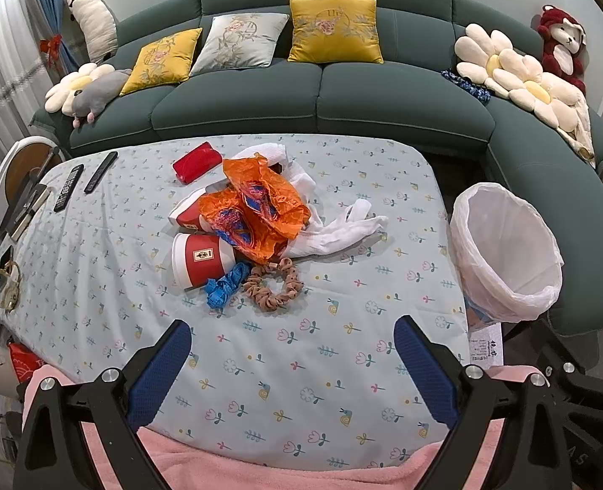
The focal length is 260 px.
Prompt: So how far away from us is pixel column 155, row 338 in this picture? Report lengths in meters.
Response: Maybe 0.295 m.

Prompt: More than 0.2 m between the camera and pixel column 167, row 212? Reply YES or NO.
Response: YES

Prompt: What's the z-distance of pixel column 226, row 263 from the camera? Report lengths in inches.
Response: Maybe 13.1 in.

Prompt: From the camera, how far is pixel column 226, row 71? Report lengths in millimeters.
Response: 935 mm or so.

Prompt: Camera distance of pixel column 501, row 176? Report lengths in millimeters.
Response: Somewhere near 670 mm.

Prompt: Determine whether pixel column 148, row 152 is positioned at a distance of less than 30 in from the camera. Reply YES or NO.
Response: YES

